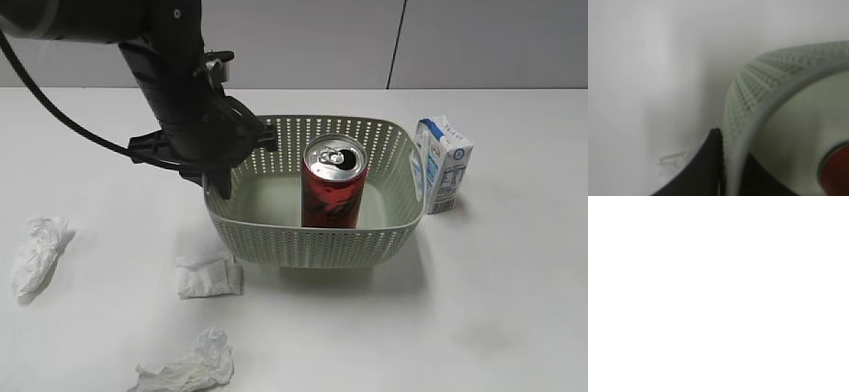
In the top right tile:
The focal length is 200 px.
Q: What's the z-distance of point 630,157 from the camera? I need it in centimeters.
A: 18.8 cm
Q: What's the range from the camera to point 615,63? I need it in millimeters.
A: 171 mm
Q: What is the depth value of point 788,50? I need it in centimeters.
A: 18.5 cm
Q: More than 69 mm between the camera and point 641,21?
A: yes
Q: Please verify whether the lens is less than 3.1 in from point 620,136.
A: no
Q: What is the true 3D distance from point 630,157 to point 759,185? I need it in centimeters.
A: 15.7 cm
